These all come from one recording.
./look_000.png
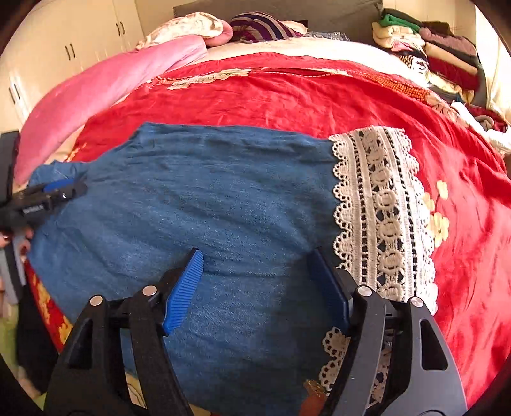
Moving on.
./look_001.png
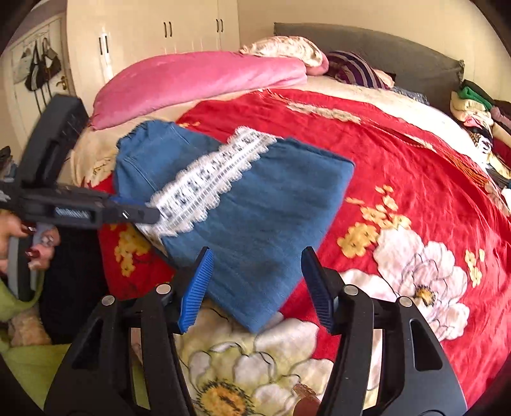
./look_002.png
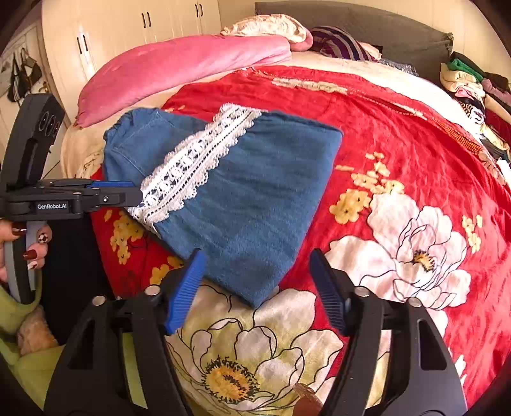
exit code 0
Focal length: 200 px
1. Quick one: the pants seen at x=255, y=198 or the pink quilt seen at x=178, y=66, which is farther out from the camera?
the pink quilt
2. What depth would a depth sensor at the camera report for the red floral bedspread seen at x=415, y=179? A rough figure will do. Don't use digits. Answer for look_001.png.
twenty-four centimetres
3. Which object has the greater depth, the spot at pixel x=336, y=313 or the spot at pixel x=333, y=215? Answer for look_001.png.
the spot at pixel x=333, y=215
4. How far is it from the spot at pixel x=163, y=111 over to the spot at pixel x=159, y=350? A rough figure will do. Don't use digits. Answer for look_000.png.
thirty-two centimetres
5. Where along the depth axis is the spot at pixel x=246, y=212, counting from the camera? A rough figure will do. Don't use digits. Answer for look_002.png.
seventeen centimetres
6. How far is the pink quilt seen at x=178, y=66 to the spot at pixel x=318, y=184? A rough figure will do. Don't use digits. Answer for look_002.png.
seventy-three centimetres
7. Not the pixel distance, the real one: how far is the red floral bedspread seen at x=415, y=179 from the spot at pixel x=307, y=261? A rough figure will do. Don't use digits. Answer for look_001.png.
twenty-nine centimetres
